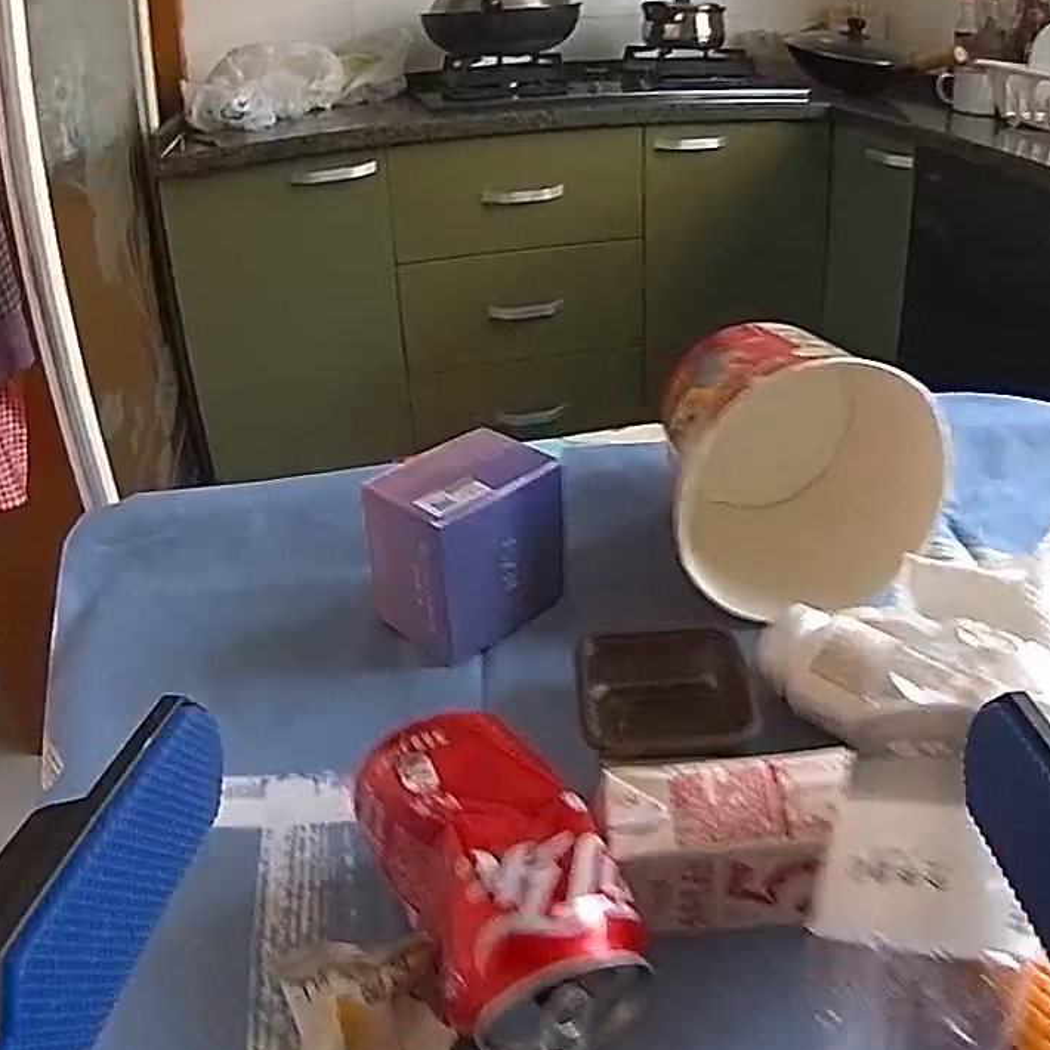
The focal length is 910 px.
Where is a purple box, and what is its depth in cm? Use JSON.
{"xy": [460, 543], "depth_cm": 38.4}
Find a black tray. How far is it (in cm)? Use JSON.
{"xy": [667, 691], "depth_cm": 39.1}
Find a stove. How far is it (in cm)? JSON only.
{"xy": [589, 70], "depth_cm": 174.6}
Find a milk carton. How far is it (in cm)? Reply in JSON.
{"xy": [722, 839], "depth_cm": 26.0}
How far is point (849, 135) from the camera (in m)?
1.63
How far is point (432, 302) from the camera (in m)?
1.63
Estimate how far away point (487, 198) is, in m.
1.57
